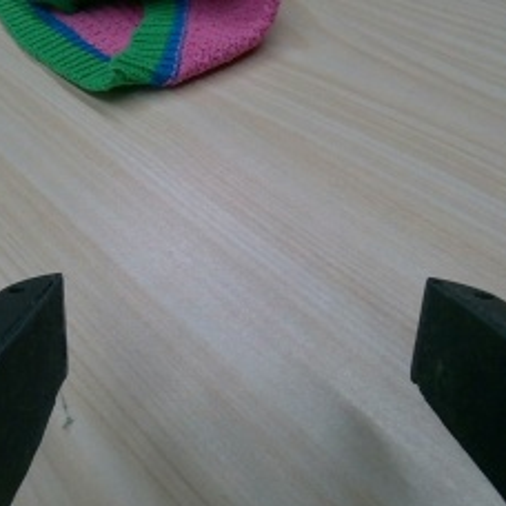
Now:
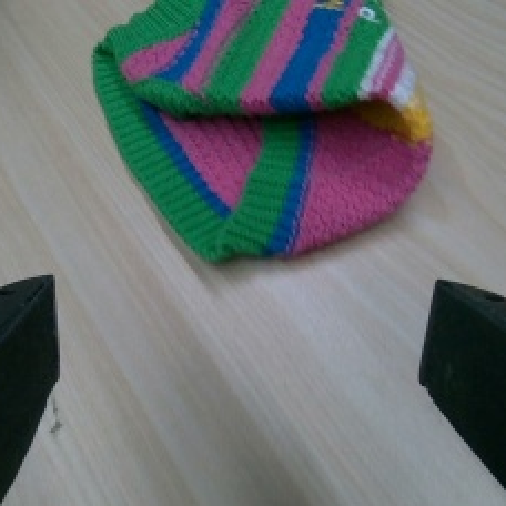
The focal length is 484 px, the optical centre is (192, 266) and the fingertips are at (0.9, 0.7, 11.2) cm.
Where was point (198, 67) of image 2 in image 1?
out of view
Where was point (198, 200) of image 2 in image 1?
[91, 59]
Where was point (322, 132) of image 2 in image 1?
[195, 2]
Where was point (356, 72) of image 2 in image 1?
out of view
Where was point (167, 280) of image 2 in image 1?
[69, 118]
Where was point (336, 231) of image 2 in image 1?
[213, 55]
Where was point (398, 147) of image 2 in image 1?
[257, 1]
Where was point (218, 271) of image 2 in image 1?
[115, 106]
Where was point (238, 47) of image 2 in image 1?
out of view
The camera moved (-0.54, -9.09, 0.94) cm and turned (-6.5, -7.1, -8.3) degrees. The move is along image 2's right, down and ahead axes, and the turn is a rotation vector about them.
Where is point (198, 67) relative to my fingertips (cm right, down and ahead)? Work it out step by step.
Match in image 1: out of view, so can't triangulate
Depth by eye ≈ 20.5 cm
Right of the camera = (x - centre x) * depth / focal length = (198 - 192) * 20.5 / 484 = 0.3 cm
Down from the camera = (y - centre y) * depth / focal length = (67 - 266) * 20.5 / 484 = -8.4 cm
Offset = (right, down, depth) - fingertips = (0.3, -8.4, 20.5) - (0.9, 0.7, 11.2) = (-0.6, -9.1, 9.3) cm
Would the fingertips close on that exact spot? no
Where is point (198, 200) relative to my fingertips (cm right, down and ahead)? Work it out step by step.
Match in image 1: (91, 59)
Lens distortion: small
Without the rotation = (91, 59) rotated by (6.5, 7.1, 8.3) degrees = (184, -15)
Disparity in y = -15 - 200 = -215 px
Pixels from centre = -15 - 266 = -281 px
Depth = (focal length * move down - pixels from centre * move ahead) / disparity = (484 * (-9.09) - (-281) * 0.94) / (-215) = (-4399.56 - (-264.14)) / (-215) = -4135.42 / (-215) = 19.2 cm
Right of the camera = (x - centre x) * depth / focal length = (198 - 192) * 19.2 / 484 = 0.2 cm
Down from the camera = (y - centre y) * depth / focal length = (200 - 266) * 19.2 / 484 = -2.6 cm
Offset = (right, down, depth) - fingertips = (0.2, -2.6, 19.2) - (0.9, 0.7, 11.2) = (-0.7, -3.3, 8.0) cm
Would the fingertips close on that exact spot? no
